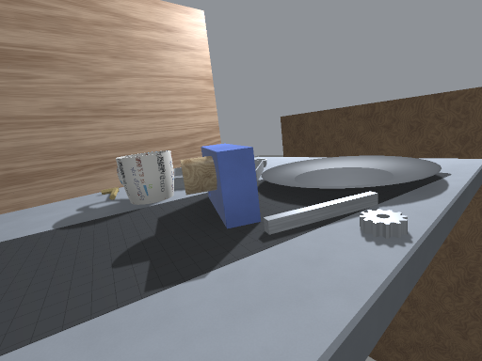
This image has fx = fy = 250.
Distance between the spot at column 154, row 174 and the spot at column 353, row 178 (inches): 10.9
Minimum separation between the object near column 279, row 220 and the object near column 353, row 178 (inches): 0.2
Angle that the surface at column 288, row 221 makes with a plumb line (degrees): 1
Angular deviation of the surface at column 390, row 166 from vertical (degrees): 74
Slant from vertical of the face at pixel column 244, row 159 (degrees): 0
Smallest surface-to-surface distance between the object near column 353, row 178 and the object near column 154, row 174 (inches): 5.3
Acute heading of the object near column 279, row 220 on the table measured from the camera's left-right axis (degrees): 20
